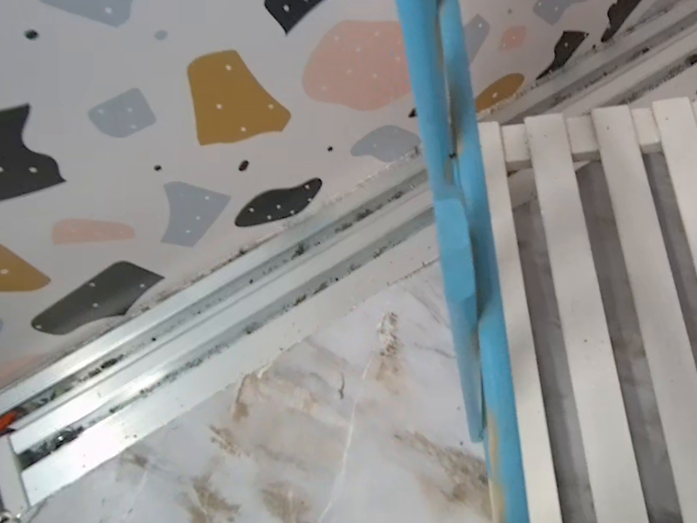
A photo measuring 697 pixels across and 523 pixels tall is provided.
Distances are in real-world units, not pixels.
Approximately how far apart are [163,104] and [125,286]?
10.9cm

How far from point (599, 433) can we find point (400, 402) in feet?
0.282

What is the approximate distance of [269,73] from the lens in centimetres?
27.4

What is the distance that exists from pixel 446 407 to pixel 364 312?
0.056 meters

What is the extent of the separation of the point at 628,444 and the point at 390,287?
12.4 cm

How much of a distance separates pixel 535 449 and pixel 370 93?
184 millimetres

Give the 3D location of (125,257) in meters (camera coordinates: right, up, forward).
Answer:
(-0.103, 0.002, 0.327)

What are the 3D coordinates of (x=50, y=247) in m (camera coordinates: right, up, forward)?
(-0.126, 0.006, 0.307)

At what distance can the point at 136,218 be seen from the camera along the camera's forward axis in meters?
0.311

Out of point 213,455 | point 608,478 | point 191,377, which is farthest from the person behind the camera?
point 191,377

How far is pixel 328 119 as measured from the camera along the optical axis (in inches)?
12.14

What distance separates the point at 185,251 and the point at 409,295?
0.424 ft

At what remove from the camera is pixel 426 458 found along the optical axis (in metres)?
0.244

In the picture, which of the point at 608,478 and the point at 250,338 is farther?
the point at 250,338

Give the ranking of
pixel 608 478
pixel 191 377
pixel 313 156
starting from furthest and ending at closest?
1. pixel 313 156
2. pixel 191 377
3. pixel 608 478

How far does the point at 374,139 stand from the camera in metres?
0.333

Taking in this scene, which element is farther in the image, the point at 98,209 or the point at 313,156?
the point at 313,156

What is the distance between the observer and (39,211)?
28.9cm

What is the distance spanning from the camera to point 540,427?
21.3cm

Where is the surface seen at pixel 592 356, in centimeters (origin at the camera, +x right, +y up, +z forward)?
(9.8, -3.6, 22.0)

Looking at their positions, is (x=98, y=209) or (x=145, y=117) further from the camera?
(x=98, y=209)

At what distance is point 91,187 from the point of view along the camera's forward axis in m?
0.289

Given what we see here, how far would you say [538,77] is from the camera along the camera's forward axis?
1.146ft
